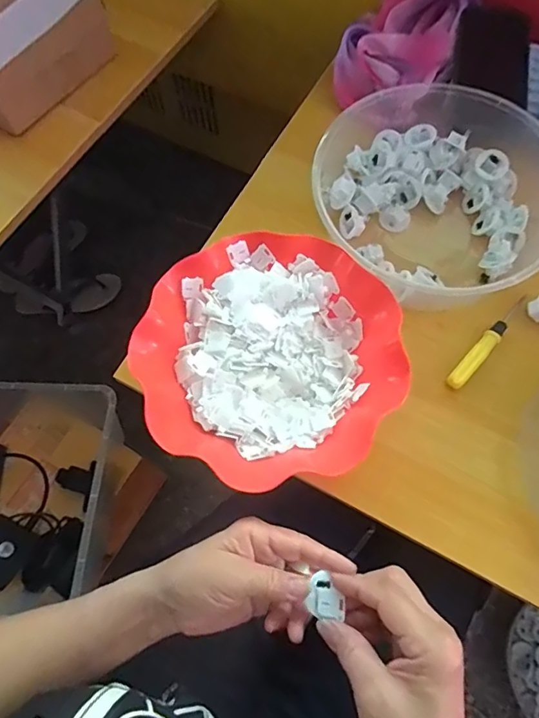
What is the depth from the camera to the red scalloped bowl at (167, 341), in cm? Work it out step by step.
Opposite edges: (127, 364), (410, 364)
Actual span parallel to the image plane ≈ 25.1 cm
Span in pixels = 410 − 127 = 283 px
Focal length ≈ 490 px
Depth = focal length × actual span ÷ span in pixels = 490 × 25.1 ÷ 283 = 43.5 cm
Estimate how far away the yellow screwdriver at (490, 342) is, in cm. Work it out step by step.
Opposite edges: (526, 295), (448, 387)
Actual span parallel to the image plane ≈ 11.3 cm
Span in pixels = √((526 − 448)² + (387 − 295)²) = 121 px
Depth = focal length × actual span ÷ span in pixels = 490 × 11.3 ÷ 121 = 45.8 cm
